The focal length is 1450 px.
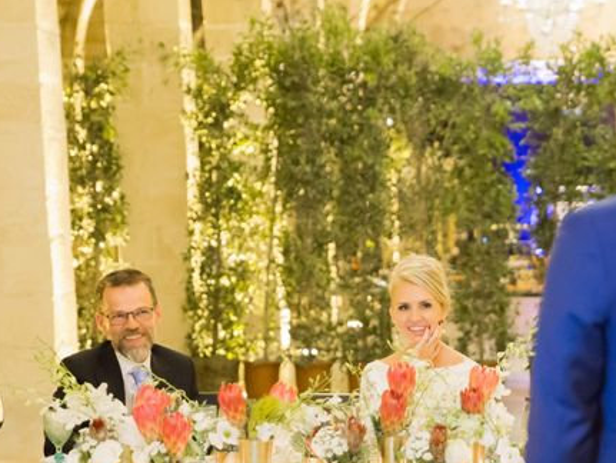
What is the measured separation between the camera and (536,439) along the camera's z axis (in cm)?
243

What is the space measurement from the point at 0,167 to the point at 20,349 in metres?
0.92

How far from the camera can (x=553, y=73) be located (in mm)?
10326

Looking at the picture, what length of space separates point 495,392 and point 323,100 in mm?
6208

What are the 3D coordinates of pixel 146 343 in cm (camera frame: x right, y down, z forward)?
(-60, 41, 537)

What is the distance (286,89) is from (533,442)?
7.80 m

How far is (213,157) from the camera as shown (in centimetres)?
1044

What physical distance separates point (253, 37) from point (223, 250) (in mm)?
1591

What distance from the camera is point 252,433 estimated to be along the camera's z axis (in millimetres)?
3856

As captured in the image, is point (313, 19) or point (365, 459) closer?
point (365, 459)

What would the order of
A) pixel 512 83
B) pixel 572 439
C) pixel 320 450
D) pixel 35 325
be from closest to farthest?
1. pixel 572 439
2. pixel 320 450
3. pixel 35 325
4. pixel 512 83

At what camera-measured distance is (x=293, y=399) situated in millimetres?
3959

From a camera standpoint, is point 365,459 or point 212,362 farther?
point 212,362

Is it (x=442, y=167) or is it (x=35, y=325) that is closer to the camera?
(x=35, y=325)

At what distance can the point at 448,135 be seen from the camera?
33.1 ft

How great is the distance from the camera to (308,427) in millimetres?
3842

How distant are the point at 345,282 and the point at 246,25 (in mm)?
2800

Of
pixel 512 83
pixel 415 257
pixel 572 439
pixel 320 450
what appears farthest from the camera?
pixel 512 83

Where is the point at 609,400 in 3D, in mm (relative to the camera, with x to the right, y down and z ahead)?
(511, 287, 2439)

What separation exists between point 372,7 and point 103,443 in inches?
727

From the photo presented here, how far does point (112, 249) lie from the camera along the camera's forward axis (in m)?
10.9

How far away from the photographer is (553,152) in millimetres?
10077

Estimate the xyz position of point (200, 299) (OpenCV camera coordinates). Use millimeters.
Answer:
(-776, 492, 10523)
